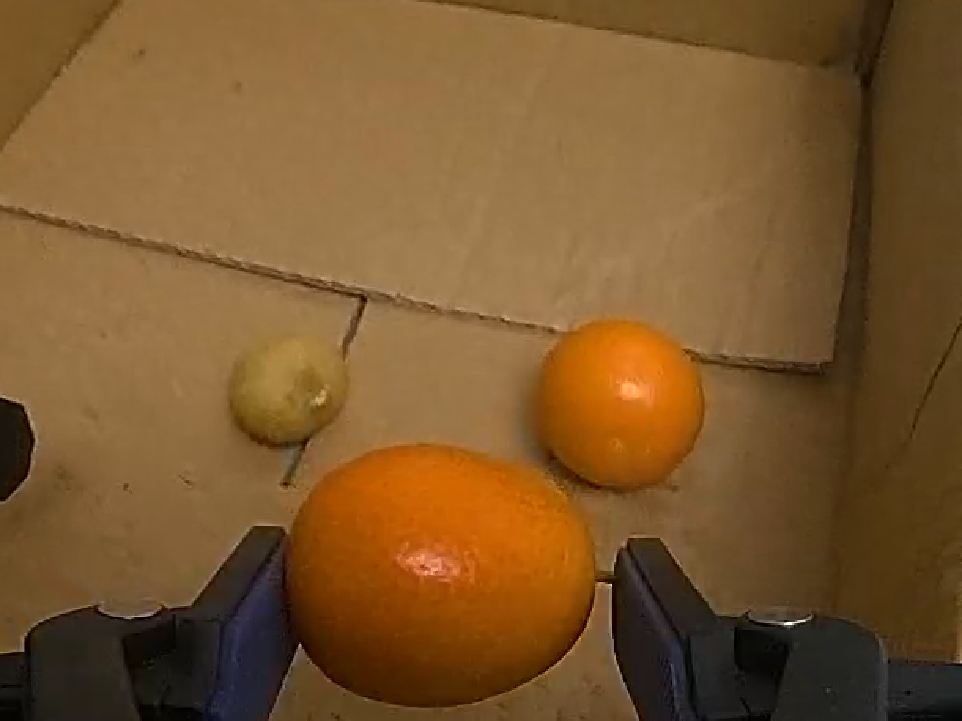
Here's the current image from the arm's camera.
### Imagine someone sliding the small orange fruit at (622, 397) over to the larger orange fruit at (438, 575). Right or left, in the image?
Left.

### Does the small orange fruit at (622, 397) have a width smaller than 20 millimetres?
No.

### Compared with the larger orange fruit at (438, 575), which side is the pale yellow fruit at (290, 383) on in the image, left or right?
Left.

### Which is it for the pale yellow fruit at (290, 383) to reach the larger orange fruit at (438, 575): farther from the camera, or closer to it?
Closer.

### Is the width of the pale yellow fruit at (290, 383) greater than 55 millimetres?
No.

